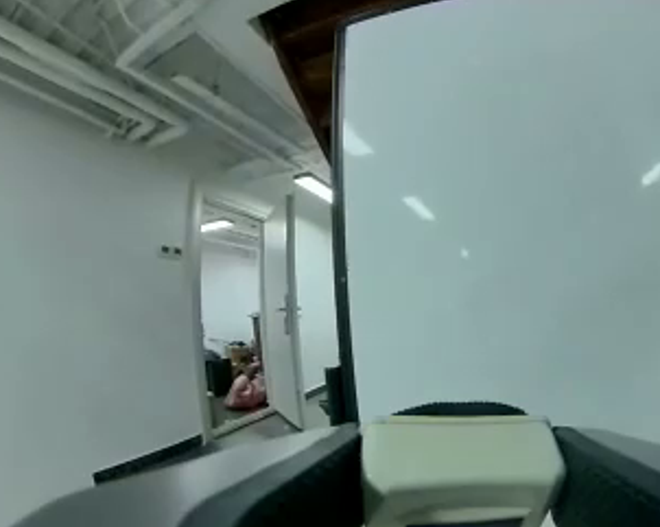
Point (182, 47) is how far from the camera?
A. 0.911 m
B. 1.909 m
B.
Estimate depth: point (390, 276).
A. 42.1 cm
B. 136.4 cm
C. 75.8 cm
A.
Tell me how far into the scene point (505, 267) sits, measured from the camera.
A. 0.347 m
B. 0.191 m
A.
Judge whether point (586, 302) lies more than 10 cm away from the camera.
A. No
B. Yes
B.
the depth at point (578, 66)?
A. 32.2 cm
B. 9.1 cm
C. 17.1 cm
A.
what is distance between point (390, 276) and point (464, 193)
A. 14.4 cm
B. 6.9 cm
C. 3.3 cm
A.
